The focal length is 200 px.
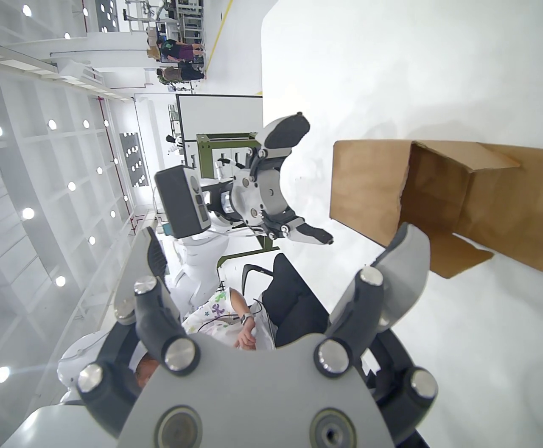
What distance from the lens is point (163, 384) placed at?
5.2 cm

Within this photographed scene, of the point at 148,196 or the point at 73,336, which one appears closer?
the point at 73,336

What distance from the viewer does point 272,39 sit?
427mm

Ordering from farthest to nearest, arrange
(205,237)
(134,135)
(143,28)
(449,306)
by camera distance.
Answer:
(134,135) → (143,28) → (205,237) → (449,306)

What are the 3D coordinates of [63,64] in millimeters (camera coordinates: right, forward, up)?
(-4606, 4152, 3472)

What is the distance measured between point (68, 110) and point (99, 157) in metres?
1.42

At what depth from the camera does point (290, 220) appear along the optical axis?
0.24m

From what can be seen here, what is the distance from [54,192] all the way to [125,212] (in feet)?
7.51

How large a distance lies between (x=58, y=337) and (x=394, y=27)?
6187mm

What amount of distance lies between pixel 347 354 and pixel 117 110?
316.30 inches

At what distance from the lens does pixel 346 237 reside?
1.082ft

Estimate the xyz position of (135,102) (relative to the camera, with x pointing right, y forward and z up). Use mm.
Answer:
(-3724, 5682, 3288)

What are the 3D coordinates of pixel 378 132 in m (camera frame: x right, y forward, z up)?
(0.139, 0.237, 0.100)

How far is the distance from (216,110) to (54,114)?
564.8 centimetres

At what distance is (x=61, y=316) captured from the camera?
394.3 centimetres

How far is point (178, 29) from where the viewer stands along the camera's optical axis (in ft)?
14.59

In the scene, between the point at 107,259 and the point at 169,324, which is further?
the point at 107,259

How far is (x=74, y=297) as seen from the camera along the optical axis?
4381 millimetres

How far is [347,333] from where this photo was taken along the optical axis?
0.215 ft

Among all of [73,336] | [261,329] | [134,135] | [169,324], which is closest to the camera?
[169,324]

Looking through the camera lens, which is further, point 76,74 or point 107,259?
point 107,259

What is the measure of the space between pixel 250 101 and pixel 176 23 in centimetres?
476.0

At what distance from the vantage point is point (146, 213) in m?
6.60
